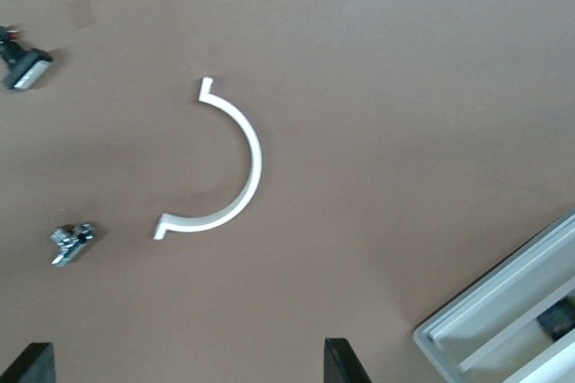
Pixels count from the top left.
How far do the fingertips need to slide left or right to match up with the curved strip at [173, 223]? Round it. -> About 2 inches to the left, I think.
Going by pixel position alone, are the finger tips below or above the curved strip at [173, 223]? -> The finger tips appear below the curved strip at [173, 223] in the camera image.
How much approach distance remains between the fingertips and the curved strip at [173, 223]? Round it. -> 15 inches along the approach axis.
